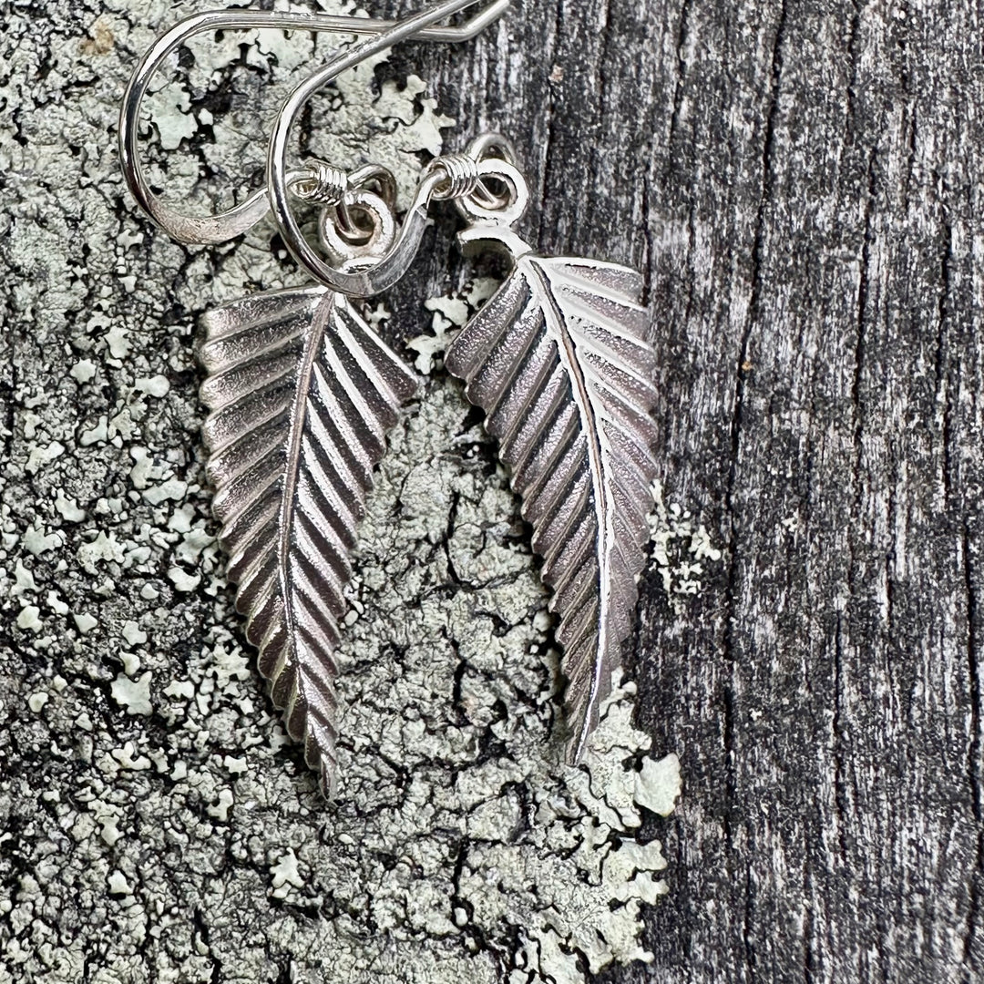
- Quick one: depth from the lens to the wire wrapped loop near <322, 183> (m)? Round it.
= 0.08
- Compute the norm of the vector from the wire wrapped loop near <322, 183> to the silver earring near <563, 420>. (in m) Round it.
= 0.02
